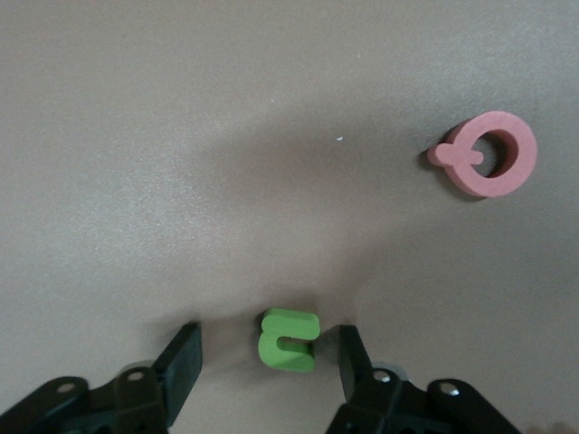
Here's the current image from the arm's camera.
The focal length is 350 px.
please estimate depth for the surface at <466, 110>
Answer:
141 millimeters.
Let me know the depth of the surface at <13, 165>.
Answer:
145 millimeters.
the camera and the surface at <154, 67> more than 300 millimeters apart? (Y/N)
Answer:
N.
